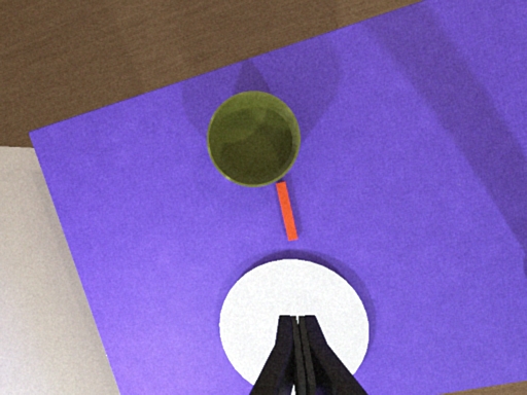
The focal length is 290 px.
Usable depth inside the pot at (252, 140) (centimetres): 5.8
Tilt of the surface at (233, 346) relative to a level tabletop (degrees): 8
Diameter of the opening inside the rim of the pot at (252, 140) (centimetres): 12.2
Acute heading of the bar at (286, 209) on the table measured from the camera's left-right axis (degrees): 77
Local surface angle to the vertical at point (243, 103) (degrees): 8
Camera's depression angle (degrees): 81
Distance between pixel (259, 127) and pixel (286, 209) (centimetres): 13.4
